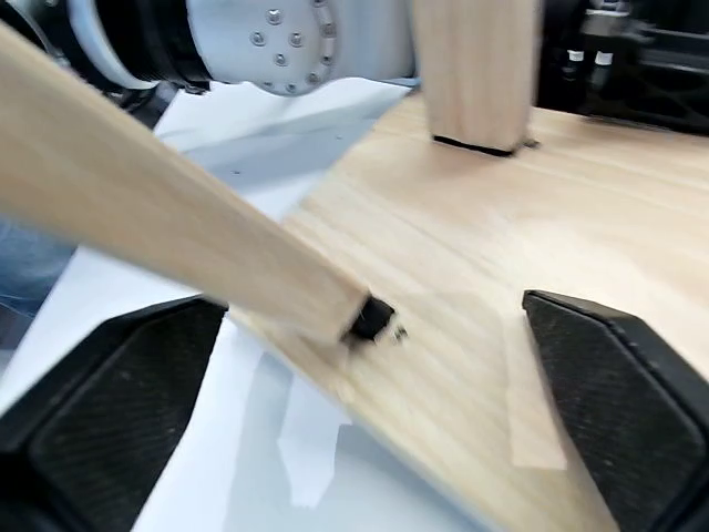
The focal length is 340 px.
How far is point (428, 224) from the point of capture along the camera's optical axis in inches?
5.06

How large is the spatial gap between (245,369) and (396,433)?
0.274ft

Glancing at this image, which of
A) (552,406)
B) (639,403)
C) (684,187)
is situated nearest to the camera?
(639,403)

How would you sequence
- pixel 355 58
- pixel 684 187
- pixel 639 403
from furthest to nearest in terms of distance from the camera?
pixel 355 58 → pixel 684 187 → pixel 639 403

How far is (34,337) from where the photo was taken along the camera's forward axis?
0.592 ft

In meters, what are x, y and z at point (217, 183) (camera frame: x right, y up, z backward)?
(-0.027, 0.018, -0.061)

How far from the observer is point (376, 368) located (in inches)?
3.82

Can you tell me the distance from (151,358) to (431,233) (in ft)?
0.313

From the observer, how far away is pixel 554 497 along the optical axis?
73mm

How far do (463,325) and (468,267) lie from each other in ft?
0.072

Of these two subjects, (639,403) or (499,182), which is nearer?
(639,403)

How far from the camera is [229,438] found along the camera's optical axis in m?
0.129

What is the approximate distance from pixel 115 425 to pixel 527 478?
0.280ft

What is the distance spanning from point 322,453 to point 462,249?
3.41 inches

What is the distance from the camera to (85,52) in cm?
18.6

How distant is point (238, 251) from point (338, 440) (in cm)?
8.4

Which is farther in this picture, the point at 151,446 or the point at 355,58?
the point at 355,58

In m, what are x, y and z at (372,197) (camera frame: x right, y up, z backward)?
(0.003, 0.037, -0.145)

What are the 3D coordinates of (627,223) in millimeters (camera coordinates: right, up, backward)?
(86, 20, -111)

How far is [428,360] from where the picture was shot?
3.80 inches

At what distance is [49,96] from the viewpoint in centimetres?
4.8

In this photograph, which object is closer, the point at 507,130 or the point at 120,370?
the point at 120,370

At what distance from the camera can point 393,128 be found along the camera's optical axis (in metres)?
0.172
